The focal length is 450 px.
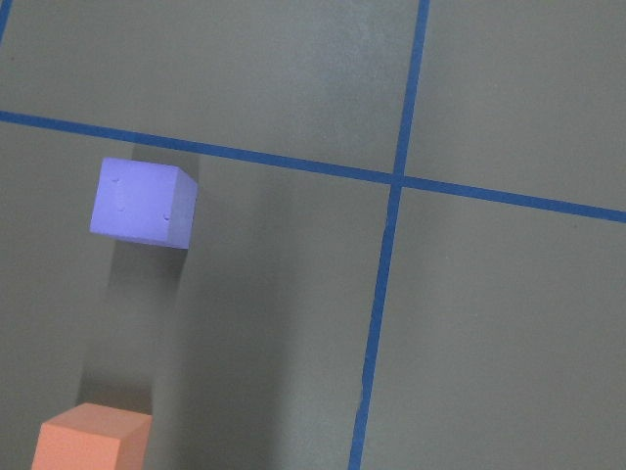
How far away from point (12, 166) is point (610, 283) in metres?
0.56

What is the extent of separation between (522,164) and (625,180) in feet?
0.31

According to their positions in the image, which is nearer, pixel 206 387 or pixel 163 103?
pixel 206 387

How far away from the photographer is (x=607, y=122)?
0.42m

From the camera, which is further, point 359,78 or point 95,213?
point 359,78

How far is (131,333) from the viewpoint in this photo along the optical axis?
40.0 centimetres

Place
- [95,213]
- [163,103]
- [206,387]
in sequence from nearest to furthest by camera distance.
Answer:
[95,213], [206,387], [163,103]

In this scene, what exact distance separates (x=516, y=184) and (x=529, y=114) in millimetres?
69

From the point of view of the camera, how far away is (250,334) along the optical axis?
1.308 feet

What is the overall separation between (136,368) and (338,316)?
0.18m

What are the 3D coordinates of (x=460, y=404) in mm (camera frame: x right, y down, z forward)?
(127, 148, 389)

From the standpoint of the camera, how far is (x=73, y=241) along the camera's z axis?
1.348 ft

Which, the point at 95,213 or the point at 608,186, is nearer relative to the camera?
the point at 95,213

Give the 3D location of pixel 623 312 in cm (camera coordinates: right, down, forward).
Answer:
(27.4, 7.0, 39.7)

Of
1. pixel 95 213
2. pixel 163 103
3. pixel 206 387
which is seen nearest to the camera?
pixel 95 213

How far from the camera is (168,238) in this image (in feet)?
1.16

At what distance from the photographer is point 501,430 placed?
0.39 metres

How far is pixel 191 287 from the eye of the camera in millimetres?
404

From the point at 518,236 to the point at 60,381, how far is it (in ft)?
1.40

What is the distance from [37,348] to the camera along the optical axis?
0.40 meters

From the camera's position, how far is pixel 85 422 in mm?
347

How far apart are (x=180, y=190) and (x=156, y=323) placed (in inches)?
4.87

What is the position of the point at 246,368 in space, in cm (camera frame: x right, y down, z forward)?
(-5.8, 11.8, 39.5)
